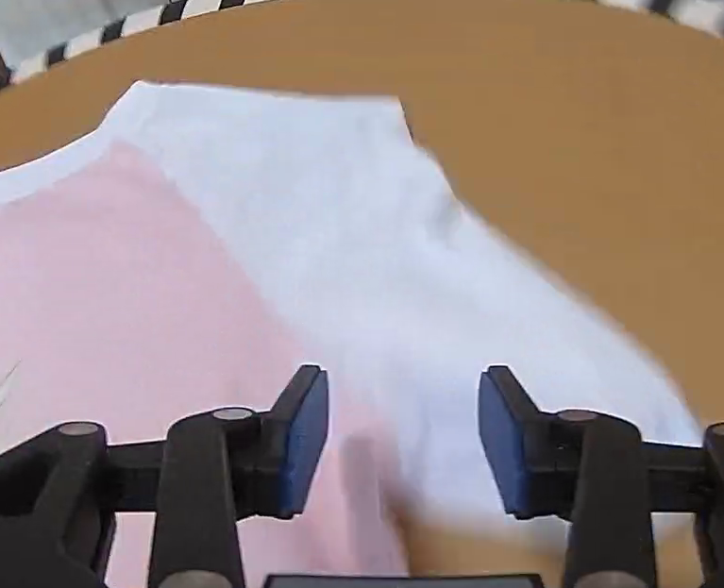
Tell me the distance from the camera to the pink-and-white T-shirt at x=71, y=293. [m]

0.292

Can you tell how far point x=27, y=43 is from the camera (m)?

1.079

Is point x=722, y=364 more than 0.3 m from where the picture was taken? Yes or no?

No.

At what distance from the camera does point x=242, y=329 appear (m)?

0.262

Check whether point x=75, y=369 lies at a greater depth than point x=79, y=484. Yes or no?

Yes.

